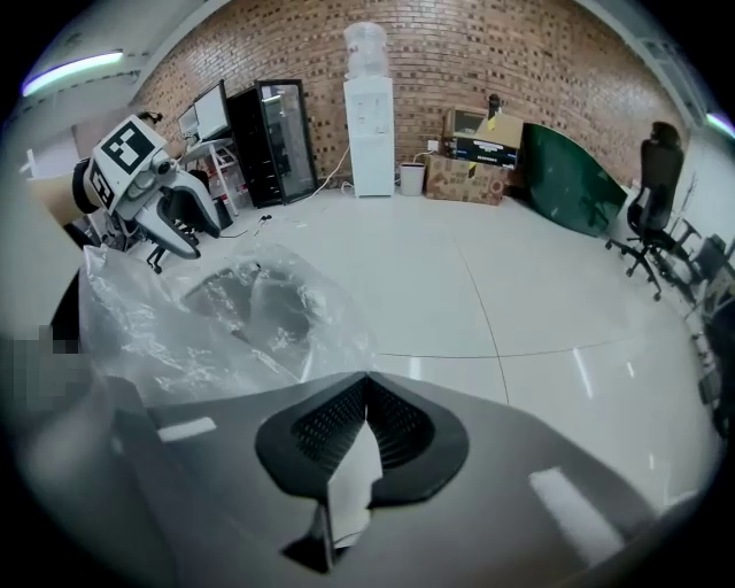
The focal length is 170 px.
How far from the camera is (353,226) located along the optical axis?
0.914 metres

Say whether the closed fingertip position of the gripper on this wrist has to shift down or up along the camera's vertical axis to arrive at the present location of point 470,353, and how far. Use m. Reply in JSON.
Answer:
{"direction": "down", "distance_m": 0.113}

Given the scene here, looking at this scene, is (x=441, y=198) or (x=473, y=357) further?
(x=441, y=198)

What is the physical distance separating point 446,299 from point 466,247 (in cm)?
35.5

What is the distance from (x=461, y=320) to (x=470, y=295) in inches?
4.50

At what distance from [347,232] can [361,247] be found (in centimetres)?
17.6

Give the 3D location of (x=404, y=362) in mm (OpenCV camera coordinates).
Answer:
(87, 179, 392)

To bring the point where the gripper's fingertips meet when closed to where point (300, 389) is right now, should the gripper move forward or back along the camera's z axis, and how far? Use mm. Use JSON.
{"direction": "back", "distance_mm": 26}

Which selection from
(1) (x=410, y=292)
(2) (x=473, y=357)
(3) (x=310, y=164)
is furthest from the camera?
(3) (x=310, y=164)

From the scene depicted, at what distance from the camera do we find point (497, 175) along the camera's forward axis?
952mm

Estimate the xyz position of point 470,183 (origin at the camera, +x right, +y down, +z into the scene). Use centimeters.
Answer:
(74.5, -76.7, 105.0)

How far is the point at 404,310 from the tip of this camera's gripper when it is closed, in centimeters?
41.1

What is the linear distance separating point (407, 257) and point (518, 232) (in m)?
0.763

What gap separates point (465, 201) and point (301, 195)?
1411mm

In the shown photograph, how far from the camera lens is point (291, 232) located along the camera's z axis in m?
0.945

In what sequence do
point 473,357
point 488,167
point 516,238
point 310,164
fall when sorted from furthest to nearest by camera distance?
1. point 310,164
2. point 488,167
3. point 516,238
4. point 473,357

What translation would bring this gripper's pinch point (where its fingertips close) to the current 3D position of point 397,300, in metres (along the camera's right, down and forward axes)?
(0.098, -0.014, 0.423)

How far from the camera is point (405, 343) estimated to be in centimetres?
42.6

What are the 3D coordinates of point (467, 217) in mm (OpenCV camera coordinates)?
(614, -434, 942)

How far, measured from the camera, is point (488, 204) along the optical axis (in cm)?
111.0

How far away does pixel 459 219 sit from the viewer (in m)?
0.915

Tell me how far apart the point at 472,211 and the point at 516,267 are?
1.928 feet

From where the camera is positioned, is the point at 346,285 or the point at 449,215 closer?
the point at 346,285

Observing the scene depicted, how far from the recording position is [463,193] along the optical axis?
1.113 m

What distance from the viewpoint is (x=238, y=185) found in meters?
1.403

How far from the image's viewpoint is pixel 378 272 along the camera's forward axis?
2.061 ft

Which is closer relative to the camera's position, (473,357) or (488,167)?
(473,357)
